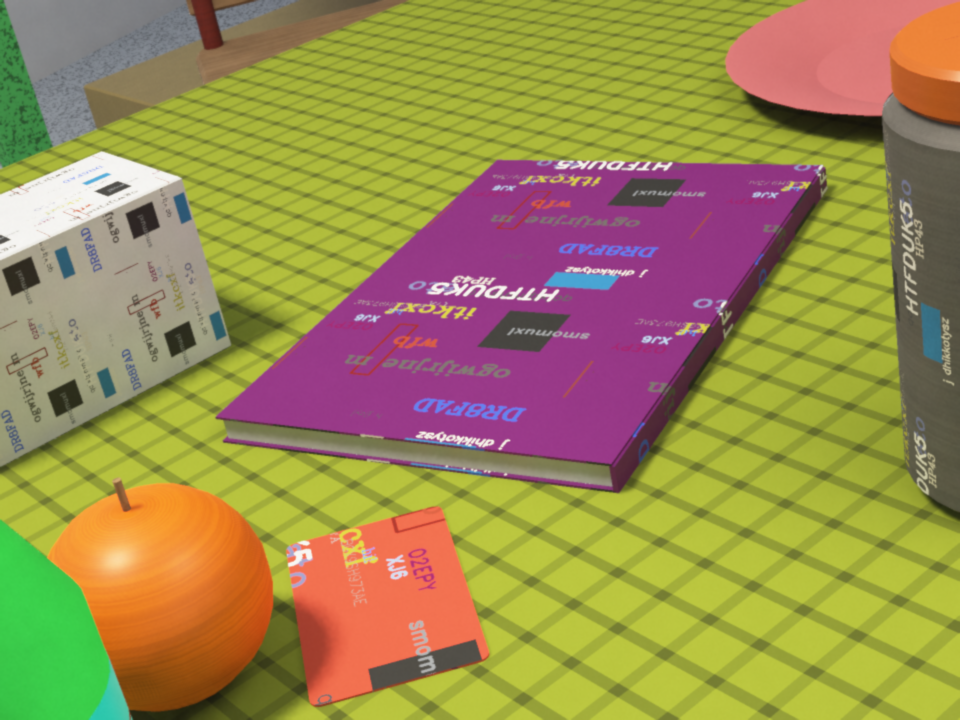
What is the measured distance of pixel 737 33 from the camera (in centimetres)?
90.7

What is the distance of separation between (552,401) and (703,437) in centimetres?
5.5

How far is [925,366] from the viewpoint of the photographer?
45.1cm

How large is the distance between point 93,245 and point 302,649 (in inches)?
8.50

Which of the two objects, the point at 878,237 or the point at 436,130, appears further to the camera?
the point at 436,130

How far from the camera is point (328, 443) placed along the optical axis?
1.878ft

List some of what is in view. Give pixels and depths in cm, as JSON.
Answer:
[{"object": "book", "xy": [536, 322], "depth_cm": 61.0}]

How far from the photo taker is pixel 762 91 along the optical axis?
2.532 feet

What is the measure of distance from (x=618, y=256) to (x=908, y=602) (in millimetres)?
243

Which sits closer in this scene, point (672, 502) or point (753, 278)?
point (672, 502)

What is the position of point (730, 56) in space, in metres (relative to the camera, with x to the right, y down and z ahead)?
(0.132, -0.160, 0.823)

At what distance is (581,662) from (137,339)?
0.27 meters

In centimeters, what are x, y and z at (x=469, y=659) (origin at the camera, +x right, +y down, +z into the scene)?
(-0.3, 8.7, 45.5)

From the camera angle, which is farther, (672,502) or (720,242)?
(720,242)

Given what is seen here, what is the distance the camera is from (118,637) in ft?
1.40

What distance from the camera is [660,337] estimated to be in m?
0.58

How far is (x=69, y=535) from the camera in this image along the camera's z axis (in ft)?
1.46

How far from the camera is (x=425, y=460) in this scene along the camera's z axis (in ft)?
1.82
